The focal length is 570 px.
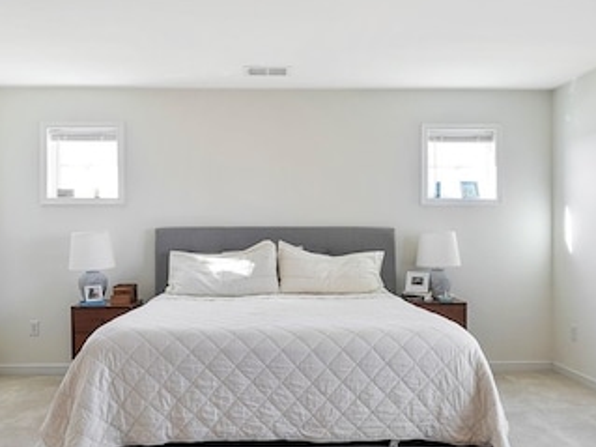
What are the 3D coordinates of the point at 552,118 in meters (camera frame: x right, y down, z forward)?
(2.21, -0.91, 5.04)

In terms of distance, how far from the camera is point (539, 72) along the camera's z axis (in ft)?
14.7

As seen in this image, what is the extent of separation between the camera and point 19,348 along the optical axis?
4757mm

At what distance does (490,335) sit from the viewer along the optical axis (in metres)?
4.96

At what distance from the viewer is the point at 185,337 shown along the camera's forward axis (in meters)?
2.62

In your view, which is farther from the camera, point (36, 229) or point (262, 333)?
point (36, 229)

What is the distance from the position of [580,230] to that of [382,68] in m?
2.05

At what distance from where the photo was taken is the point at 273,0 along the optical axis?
308 cm

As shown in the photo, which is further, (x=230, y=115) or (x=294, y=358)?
(x=230, y=115)

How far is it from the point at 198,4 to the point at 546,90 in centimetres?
332

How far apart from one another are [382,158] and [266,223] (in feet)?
3.77

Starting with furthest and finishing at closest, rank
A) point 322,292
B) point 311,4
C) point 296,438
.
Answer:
point 322,292, point 311,4, point 296,438

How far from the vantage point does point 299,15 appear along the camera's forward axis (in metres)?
3.29

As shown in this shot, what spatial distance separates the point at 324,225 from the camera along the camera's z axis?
16.1ft

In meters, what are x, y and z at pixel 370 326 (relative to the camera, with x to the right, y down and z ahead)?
(0.35, 0.49, 2.72)

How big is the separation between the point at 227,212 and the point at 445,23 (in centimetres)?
235

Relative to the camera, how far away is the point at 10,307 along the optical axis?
4.76 metres

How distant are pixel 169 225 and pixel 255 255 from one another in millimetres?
887

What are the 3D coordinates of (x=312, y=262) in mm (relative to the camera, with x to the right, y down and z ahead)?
(114, 312, 4494)

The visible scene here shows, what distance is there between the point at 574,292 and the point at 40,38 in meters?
4.39

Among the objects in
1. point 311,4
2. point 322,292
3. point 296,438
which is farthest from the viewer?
point 322,292

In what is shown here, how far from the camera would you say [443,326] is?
9.18 feet

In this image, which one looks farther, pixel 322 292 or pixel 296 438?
pixel 322 292
